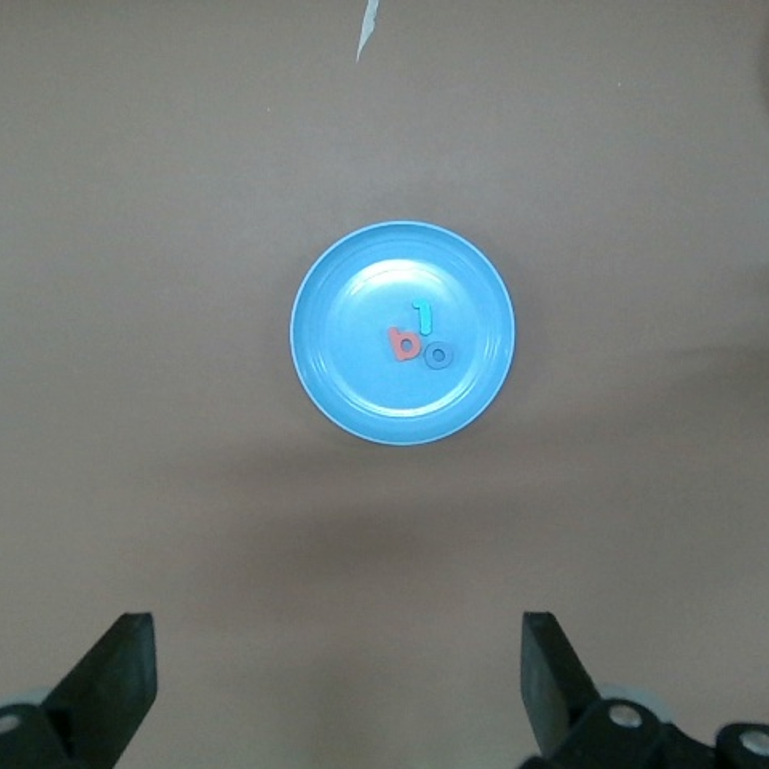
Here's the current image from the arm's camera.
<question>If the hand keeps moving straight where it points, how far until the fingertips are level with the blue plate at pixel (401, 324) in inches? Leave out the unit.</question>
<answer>16.1</answer>
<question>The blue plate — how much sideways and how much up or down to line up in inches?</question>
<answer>1.1 right / 3.4 up</answer>
